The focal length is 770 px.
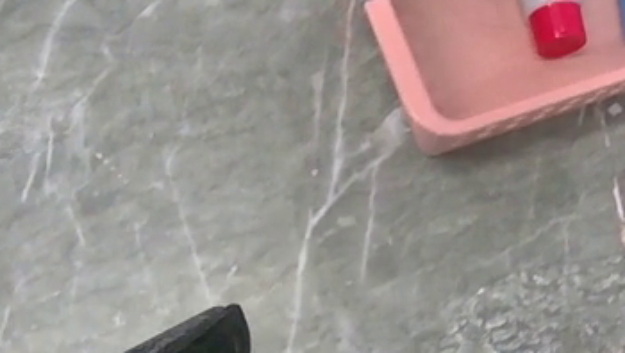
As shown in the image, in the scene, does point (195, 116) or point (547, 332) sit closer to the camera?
point (547, 332)

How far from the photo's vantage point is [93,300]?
388 millimetres

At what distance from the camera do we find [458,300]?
0.38 meters

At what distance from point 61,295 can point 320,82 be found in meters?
0.16

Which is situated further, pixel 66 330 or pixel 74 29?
pixel 74 29

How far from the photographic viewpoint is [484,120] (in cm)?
31.5

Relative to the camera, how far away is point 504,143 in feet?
1.31

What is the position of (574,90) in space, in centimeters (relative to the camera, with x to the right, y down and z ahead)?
(11.1, -3.7, 31.7)

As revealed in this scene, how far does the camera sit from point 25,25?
0.41 meters

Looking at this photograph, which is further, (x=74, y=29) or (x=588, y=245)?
(x=74, y=29)

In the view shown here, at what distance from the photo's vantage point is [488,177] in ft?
1.30

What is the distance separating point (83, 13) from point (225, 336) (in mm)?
308

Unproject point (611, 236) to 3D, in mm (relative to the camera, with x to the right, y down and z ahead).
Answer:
(158, 31, 387)

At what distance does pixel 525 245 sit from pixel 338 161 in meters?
0.10

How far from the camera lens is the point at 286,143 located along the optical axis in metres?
0.40

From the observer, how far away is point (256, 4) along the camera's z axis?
1.361 ft

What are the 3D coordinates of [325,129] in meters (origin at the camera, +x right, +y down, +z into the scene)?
(0.009, -0.024, 0.402)

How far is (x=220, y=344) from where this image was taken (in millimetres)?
139

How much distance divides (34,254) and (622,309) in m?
0.29

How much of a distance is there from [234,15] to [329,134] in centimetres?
7.7

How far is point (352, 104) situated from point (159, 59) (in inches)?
3.78
